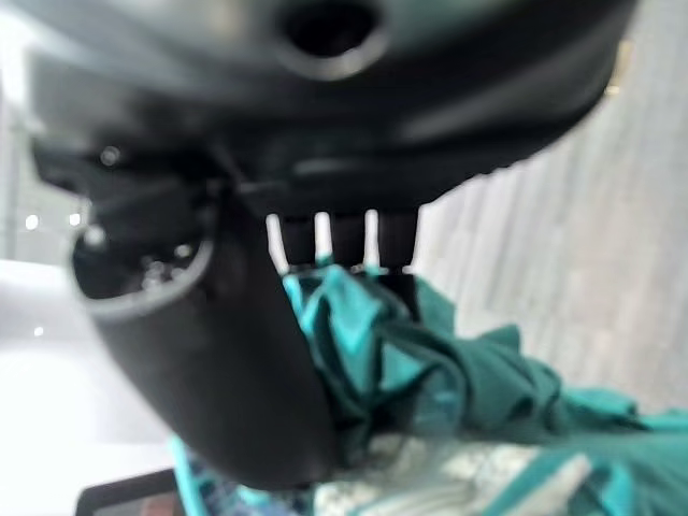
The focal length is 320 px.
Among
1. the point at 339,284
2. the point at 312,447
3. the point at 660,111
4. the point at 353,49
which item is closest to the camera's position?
the point at 353,49

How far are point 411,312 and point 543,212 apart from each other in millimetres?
909

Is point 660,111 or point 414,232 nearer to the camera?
point 414,232

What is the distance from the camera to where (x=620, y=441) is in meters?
0.084

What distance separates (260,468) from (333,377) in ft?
0.089

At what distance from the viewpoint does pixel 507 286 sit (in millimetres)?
942

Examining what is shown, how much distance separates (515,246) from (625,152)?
12.73 inches

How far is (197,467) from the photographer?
0.090 meters

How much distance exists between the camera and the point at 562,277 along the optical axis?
2.590 feet

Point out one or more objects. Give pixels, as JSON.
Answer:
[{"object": "teal cloth", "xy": [462, 376]}]

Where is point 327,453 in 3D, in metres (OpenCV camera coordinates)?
(-0.004, 0.045, 0.080)

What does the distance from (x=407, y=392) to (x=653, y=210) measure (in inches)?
31.82

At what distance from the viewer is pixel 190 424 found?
6.6 cm

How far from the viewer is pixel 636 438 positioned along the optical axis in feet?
0.284

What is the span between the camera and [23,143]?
0.178 ft

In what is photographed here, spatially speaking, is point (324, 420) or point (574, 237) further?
point (574, 237)

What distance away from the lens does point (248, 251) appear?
0.062 meters

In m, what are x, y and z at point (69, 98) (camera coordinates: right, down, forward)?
(-0.042, -0.026, 0.049)
